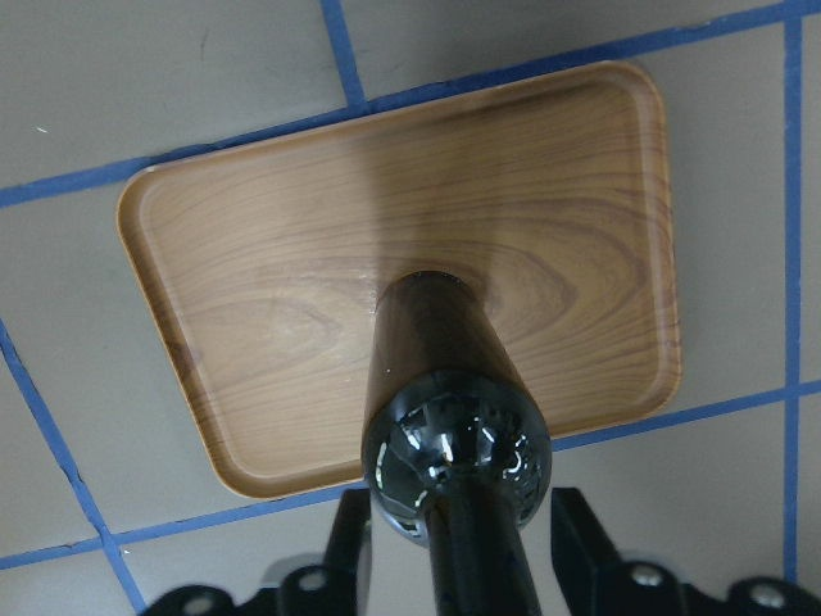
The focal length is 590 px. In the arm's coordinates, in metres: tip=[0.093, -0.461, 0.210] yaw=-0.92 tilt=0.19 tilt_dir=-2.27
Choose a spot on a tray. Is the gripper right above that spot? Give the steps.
Tray: pixel (526, 189)
Spot straight below the gripper: (448, 457)
Error right in the picture ≈ 0.063 m
Error up in the picture ≈ 0.066 m
Picture right, in the arm's axes = (cos(yaw), sin(yaw)) = (cos(-0.92), sin(-0.92)) = (0.606, -0.796)
Picture up, in the arm's axes = (-sin(yaw), cos(yaw)) = (0.796, 0.606)
Move = error right × picture right + error up × picture up = 0.063 × (0.606, -0.796) + 0.066 × (0.796, 0.606) = (0.091, -0.010) m
Target = tip + move = (0.093, -0.461) + (0.091, -0.010) = (0.184, -0.471) m
Length of the move = √(0.091² + (-0.010)²) = 0.092 m
Lined up (within 0.02 m)? 0.092 ≥ 0.02, so no
